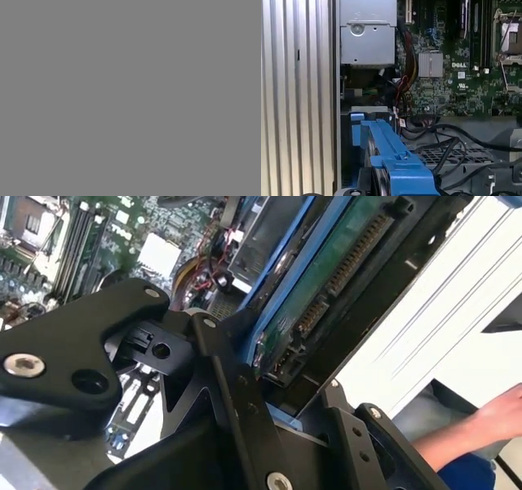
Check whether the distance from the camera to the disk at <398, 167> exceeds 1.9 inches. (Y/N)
Y.
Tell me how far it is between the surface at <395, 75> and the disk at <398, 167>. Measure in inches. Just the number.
11.6
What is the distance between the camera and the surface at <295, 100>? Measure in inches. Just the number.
17.9
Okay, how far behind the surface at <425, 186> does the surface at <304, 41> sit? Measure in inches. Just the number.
13.5
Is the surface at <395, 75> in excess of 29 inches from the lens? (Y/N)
N.
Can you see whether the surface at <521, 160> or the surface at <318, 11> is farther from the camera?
surface at <318, 11>
